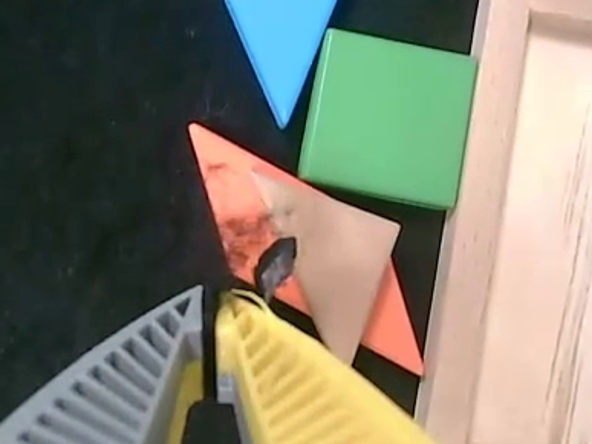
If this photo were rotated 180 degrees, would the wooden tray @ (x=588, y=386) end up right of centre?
No.
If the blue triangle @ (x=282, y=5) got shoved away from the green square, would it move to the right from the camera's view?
No.
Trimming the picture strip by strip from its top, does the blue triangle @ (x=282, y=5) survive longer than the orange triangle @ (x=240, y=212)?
No.
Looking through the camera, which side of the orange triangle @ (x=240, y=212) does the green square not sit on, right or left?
Left.
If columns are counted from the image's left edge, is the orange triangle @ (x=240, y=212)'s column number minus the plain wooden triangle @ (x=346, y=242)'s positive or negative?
Negative.
